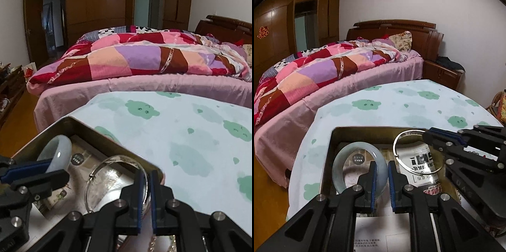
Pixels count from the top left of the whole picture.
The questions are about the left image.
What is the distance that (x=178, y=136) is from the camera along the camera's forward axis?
220mm

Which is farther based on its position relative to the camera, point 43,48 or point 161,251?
point 43,48

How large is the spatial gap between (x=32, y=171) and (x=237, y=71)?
127.0cm

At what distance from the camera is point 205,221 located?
0.191ft

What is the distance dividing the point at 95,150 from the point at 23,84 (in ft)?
7.453

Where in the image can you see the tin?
[81, 124]

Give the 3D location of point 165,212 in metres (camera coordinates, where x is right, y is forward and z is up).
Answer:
(0.021, 0.070, -0.048)

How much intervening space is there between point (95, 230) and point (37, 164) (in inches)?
3.42

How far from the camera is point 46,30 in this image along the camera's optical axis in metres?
3.022

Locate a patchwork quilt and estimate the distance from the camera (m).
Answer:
[149,61], 0.748 m

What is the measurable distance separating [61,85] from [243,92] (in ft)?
3.930

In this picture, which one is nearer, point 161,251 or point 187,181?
point 161,251

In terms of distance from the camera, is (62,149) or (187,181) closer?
(62,149)

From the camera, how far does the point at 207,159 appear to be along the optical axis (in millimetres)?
185

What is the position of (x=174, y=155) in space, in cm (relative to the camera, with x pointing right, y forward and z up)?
(6.8, 19.6, -4.0)

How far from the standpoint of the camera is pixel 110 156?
180 millimetres

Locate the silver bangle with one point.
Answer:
(91, 185)

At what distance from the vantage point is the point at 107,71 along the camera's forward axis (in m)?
0.723

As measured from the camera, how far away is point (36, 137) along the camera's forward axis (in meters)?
0.153

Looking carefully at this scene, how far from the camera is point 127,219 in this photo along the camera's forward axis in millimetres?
67
